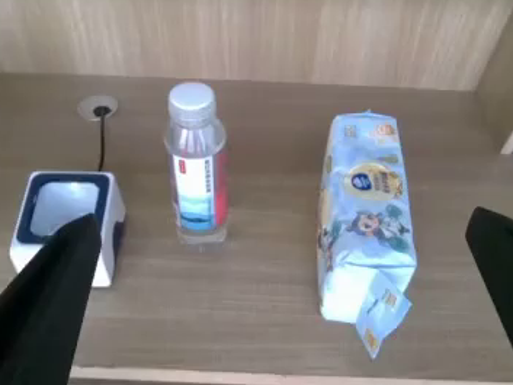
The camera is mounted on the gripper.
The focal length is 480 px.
how wide would u say the bottle near (192, 164) is
In centimeters, please. approximately 5.2 cm
What's the distance between the bottle near (192, 164) and the pack near (365, 209)? In centimeters, please. approximately 18.1 cm
